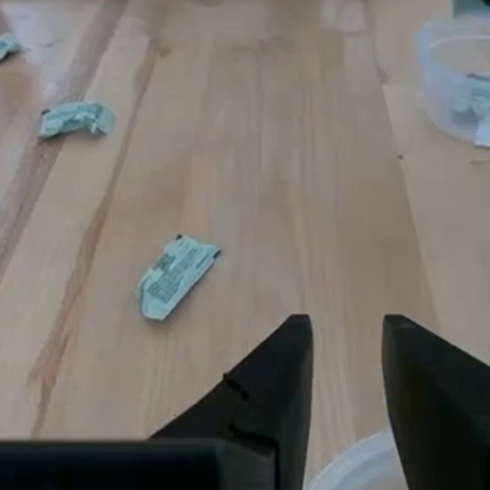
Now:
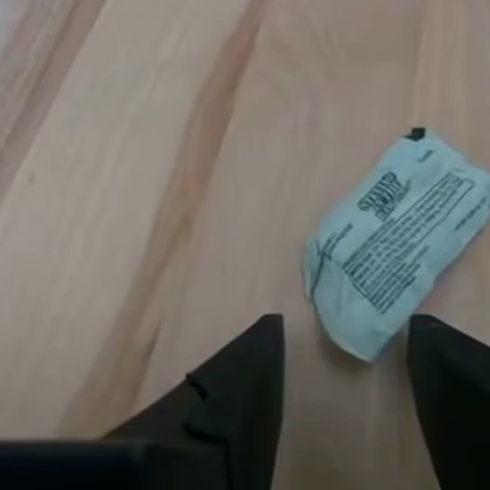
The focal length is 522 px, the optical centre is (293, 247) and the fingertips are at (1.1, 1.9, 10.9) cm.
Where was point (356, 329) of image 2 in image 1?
[156, 309]
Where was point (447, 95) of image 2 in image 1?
[195, 216]
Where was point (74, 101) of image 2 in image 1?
[26, 246]
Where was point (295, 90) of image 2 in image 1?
[126, 228]
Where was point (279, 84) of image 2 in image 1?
[119, 228]
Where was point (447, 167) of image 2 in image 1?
[191, 246]
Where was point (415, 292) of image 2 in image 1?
[180, 293]
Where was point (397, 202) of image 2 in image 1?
[170, 264]
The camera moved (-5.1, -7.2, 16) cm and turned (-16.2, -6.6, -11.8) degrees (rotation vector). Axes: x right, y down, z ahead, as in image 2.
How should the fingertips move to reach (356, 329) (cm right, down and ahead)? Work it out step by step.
Match in image 1: (156, 309)
Lens distortion: small
With the camera's turn undone = (156, 309) rotated by (16.2, 6.6, 11.8) degrees = (223, 138)
Parallax in y = 138 - 329 = -191 px
Pixels from centre = 138 - 247 = -109 px
Depth = (focal length × move down - pixels from centre × move ahead) / parallax = (522 × (-7.2) - (-109) × 16) / (-191) = (-3758.4 - (-1744)) / (-191) = -2014.4 / (-191) = 10.5 cm
Right of the camera = (x - centre x) × depth / focal length = (356 - 293) × 10.5 / 522 = 1.3 cm
Down from the camera = (y - centre y) × depth / focal length = (329 - 247) × 10.5 / 522 = 1.6 cm
From the fingertips = (right, down, depth) - fingertips = (1.3, 1.6, 10.5) - (1.1, 1.9, 10.9) = (0.2, -0.3, -0.4) cm
Would the fingertips close on that exact spot? yes
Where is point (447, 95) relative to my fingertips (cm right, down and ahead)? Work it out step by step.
Match in image 1: (195, 216)
Lens distortion: small
With the camera's turn undone = (195, 216) rotated by (16.2, 6.6, 11.8) degrees = (276, 49)
Parallax in x = 276 - 447 = -171 px
Pixels from centre = 276 - 293 = -17 px
Depth = (focal length × move right - pixels from centre × move ahead) / parallax = (522 × (-5.1) - (-17) × 16) / (-171) = (-2662.2 - (-272)) / (-171) = -2390.2 / (-171) = 14.0 cm
Right of the camera = (x - centre x) × depth / focal length = (447 - 293) × 14.0 / 522 = 4.1 cm
Down from the camera = (y - centre y) × depth / focal length = (95 - 247) × 14.0 / 522 = -4.1 cm
From the fingertips = (right, down, depth) - fingertips = (4.1, -4.1, 14.0) - (1.1, 1.9, 10.9) = (3.0, -6.0, 3.1) cm
Would the fingertips close on that exact spot? no
